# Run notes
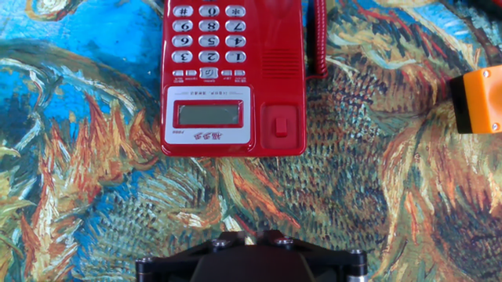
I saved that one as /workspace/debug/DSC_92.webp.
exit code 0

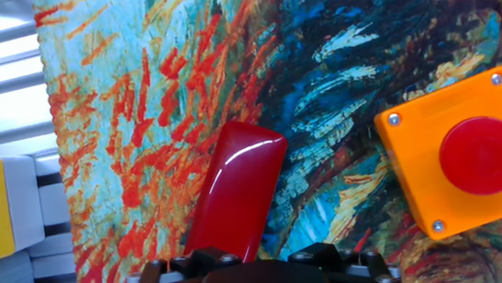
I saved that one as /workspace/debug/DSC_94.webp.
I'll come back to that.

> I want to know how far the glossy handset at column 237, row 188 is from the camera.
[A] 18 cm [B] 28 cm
B
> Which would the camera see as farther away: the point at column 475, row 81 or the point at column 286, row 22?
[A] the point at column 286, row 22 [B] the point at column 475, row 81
A
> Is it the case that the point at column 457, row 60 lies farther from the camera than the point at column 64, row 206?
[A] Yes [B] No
B
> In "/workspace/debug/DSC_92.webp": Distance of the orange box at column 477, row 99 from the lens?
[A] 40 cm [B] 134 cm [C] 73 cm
A
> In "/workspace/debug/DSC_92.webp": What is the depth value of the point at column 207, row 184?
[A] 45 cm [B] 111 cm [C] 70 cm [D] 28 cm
A
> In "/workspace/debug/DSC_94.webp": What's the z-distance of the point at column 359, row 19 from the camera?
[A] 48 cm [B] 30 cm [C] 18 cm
B
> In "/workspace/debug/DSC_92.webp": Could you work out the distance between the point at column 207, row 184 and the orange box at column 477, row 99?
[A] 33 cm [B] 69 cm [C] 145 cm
A
